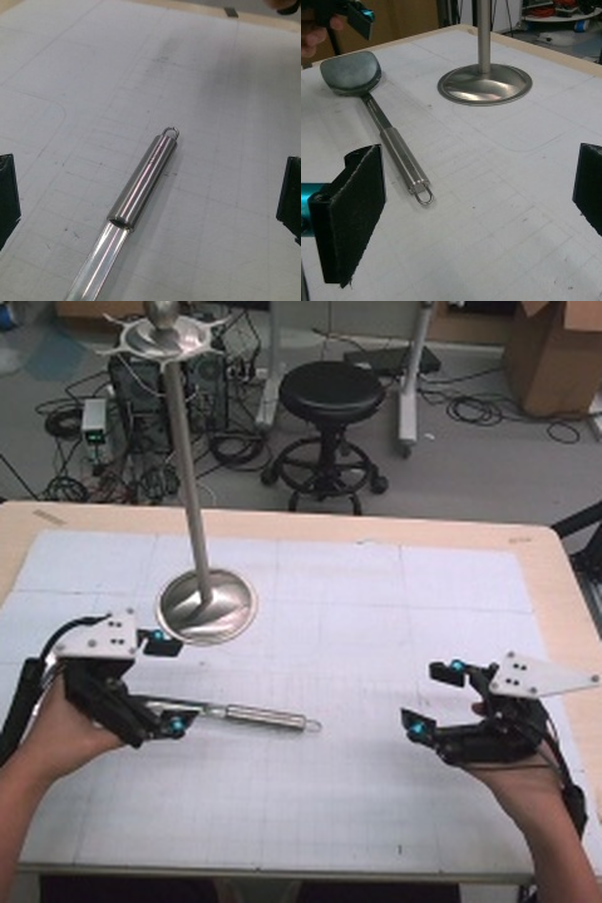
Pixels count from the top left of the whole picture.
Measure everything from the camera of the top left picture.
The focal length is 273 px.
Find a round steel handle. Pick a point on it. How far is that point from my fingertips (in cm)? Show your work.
Where the fingertips would meet: pixel (143, 168), depth ≈ 11.4 cm
Round steel handle: pixel (143, 180), depth ≈ 22.1 cm
Forward = object depth - fingertip depth = 22.1 - 11.4 = 10.7 cm
Right of the fingertips ≈ 0.9 cm
Down from the fingertips ≈ 1.6 cm
Total distance = √(forward² + right² + down²) = √(10.7² + 0.9² + 1.6²) = 10.9 cm
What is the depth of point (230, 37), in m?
0.43
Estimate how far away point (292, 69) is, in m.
0.38
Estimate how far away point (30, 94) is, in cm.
30.9
